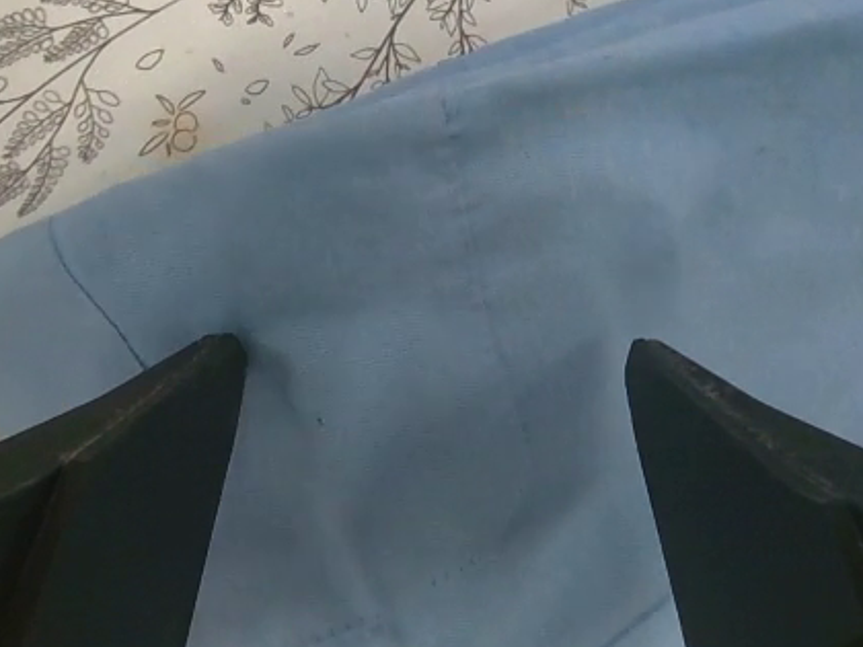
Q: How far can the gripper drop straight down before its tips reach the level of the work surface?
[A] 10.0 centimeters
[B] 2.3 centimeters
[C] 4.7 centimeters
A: C
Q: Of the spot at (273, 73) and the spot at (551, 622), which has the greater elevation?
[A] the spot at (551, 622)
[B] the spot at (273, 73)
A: A
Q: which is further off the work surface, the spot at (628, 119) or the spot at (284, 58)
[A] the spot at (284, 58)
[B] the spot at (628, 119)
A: B
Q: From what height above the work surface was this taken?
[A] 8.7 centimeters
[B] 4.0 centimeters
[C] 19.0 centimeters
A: C
